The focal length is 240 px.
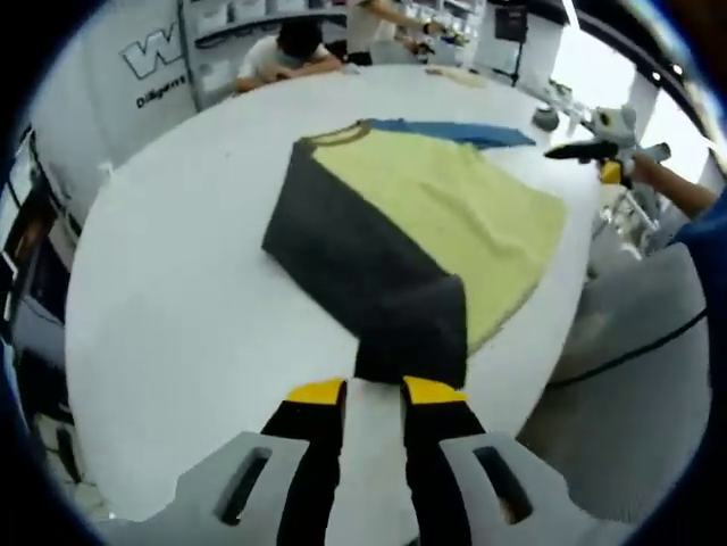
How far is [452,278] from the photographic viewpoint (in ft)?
0.69

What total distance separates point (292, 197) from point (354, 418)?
25.7cm

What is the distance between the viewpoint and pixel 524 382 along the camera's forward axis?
0.17m

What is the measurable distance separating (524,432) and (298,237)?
292 millimetres

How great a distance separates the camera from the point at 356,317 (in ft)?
0.67

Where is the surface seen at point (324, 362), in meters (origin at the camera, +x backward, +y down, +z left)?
(-0.184, 0.071, 0.036)

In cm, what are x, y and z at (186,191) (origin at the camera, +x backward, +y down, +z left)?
(-31.3, -14.3, 31.7)

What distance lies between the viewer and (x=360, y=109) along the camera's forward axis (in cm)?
48.9

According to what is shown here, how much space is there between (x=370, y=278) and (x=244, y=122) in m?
0.57

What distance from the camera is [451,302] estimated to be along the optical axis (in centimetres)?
19.6

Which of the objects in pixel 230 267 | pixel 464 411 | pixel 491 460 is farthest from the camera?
pixel 230 267

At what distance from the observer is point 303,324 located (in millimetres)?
201

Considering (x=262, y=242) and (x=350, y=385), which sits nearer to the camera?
(x=350, y=385)

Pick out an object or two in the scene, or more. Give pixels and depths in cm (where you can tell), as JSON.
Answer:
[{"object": "dark grey sleeve", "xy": [352, 245], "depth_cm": 24.6}, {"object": "long-sleeved shirt", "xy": [454, 211], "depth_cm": 28.4}, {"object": "white round table", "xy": [170, 284], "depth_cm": 21.5}, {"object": "person", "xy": [285, 52]}]

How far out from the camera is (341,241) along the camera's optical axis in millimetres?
247

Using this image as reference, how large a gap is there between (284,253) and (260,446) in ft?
0.65

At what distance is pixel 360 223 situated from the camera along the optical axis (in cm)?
26.4

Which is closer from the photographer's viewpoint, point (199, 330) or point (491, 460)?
point (491, 460)
